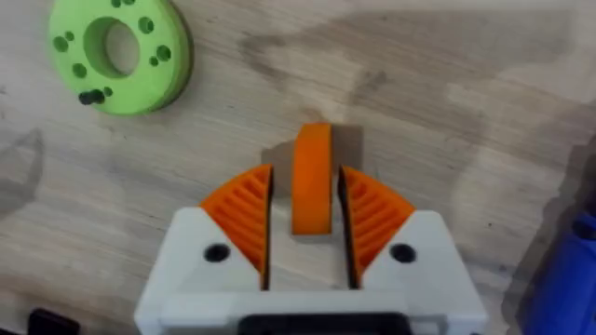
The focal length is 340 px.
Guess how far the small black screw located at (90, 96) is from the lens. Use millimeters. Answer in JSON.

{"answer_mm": 225}

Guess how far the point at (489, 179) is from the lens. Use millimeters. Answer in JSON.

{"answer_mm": 246}

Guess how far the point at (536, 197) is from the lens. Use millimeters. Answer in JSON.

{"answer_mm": 247}

